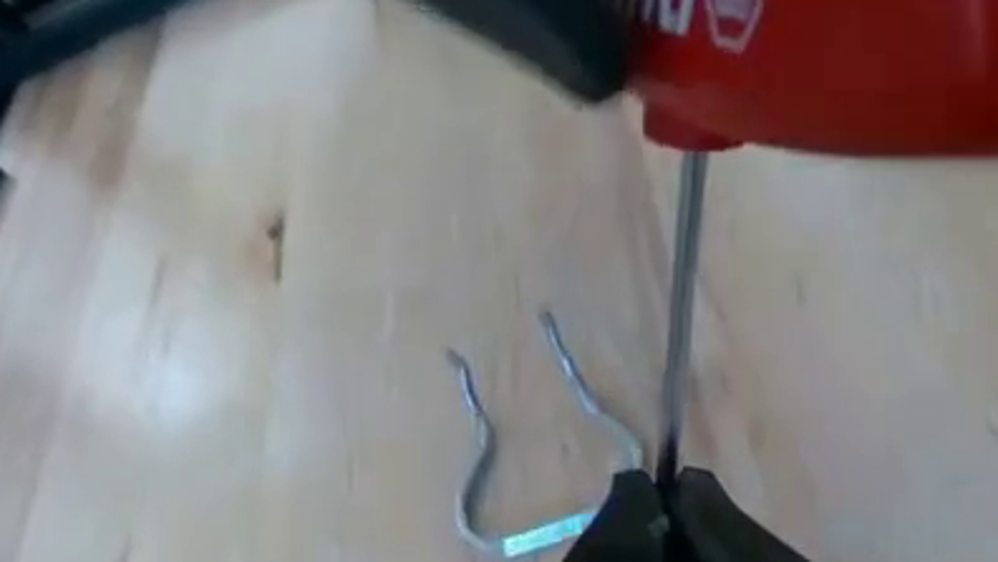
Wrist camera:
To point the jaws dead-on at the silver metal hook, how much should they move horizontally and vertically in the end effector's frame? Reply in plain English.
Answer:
Relative to where the gripper currently aims, the silver metal hook lies 2.6 centimeters left and 4.6 centimeters down.
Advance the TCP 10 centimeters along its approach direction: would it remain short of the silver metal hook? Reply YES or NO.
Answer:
NO
